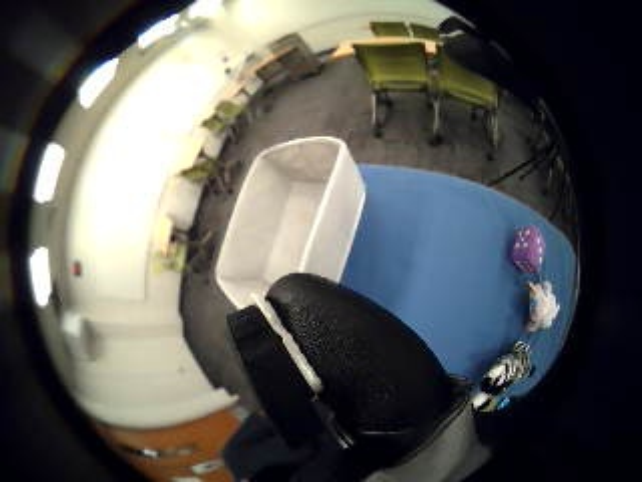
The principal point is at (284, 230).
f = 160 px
Verify: the spot at 221,99 has smaller depth from the camera than the spot at 271,99. -> yes
So is the spot at 153,219 further from the camera than 500 centimetres, would you say? -> no
Distance of the spot at 221,99 relative to the spot at 153,219? Reply in plain English. -> They're about 219 centimetres apart.
Find the distance between the spot at 307,109 and the camera. Reply in plain English. -> Roughly 166 centimetres from the viewpoint.
Distance between the spot at 271,99 and the spot at 307,109 please
Reply in plain English. -> About 117 centimetres, straight-line.
What depth would a depth sensor at the camera report for the spot at 239,167? Reply in plain English. -> Close to 214 centimetres.
